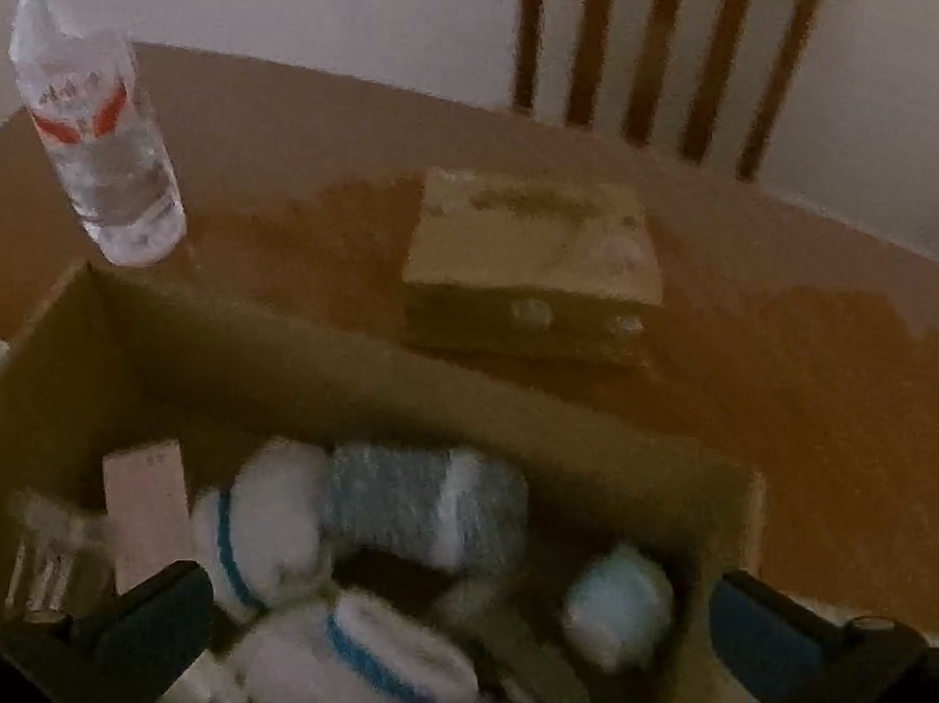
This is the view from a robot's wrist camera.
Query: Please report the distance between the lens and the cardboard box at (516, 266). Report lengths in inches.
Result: Around 14.9in.
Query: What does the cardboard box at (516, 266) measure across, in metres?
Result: My estimate is 0.128m.
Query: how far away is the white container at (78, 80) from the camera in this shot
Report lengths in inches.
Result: I'd estimate 12.8in.
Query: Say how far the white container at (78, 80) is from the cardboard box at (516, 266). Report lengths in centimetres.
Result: Around 24.5cm, point to point.
